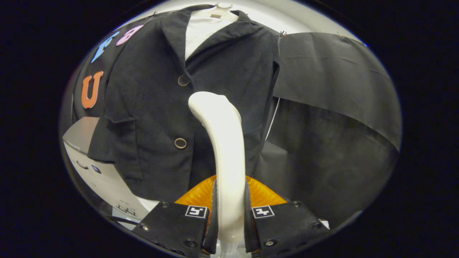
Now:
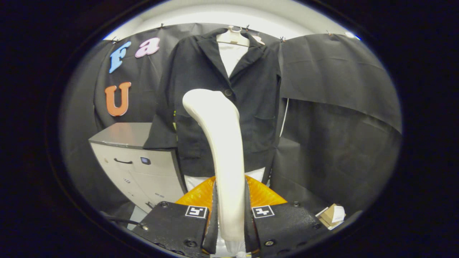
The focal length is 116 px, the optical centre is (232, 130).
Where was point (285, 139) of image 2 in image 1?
[271, 145]
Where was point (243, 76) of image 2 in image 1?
[217, 55]
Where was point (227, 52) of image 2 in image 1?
[201, 25]
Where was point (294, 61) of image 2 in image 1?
[293, 56]
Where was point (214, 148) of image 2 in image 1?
moved
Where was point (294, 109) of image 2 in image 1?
[285, 110]
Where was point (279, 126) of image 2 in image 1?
[266, 130]
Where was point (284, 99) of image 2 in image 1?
[274, 99]
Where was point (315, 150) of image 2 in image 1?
[304, 162]
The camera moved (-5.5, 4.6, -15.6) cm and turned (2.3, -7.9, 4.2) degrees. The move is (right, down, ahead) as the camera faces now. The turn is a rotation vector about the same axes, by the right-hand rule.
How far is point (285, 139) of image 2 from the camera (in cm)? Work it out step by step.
Match in image 1: (271, 145)
Lens distortion: too large to triangulate
Depth ≈ 102.3 cm
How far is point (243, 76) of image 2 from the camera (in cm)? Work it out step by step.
Match in image 1: (217, 55)
Lens distortion: too large to triangulate
Depth ≈ 34.1 cm
